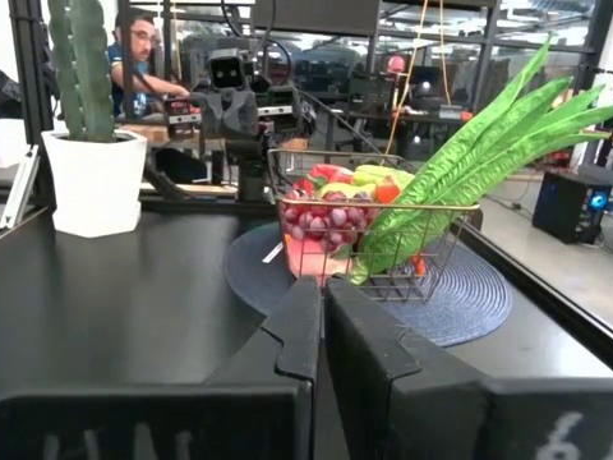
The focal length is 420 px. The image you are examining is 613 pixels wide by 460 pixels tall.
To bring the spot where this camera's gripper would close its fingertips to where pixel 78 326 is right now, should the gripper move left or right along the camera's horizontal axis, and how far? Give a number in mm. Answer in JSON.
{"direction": "left", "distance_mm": 221}

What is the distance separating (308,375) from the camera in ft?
0.198

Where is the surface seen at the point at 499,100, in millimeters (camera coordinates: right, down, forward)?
(180, -121, 390)

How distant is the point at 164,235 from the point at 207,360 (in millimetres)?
302

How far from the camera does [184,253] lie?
55.4cm

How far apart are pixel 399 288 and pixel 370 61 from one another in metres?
3.565

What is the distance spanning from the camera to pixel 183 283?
47.8 centimetres

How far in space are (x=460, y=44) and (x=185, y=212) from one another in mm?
3918

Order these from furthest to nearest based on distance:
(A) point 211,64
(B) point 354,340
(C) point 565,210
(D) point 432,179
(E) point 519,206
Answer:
(E) point 519,206 > (C) point 565,210 > (A) point 211,64 > (D) point 432,179 > (B) point 354,340

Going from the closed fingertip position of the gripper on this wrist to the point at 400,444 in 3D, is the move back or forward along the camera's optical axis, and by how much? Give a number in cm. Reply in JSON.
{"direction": "back", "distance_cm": 5.3}

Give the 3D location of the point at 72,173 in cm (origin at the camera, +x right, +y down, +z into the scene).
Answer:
(-31.4, -7.6, 53.9)

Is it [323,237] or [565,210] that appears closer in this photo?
[323,237]

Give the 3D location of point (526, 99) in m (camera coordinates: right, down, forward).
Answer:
(0.195, -0.116, 0.372)

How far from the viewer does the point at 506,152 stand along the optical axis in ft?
1.259

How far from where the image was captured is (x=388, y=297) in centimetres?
48.3

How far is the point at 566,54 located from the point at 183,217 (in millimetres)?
4637

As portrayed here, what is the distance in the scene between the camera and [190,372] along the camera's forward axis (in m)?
0.337

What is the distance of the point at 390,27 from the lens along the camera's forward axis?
3739 mm

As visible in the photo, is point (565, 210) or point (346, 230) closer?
point (346, 230)

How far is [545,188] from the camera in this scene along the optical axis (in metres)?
3.336

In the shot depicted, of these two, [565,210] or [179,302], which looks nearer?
[179,302]

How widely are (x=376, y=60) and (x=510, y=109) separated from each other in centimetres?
369.6

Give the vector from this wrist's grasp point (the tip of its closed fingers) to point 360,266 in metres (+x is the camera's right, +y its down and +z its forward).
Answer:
(0.057, 0.025, 0.385)

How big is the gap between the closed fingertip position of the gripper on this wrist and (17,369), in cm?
33.0

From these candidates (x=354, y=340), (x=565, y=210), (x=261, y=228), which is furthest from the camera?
(x=565, y=210)

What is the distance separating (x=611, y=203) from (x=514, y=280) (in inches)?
131.67

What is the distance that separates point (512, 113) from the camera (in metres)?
0.378
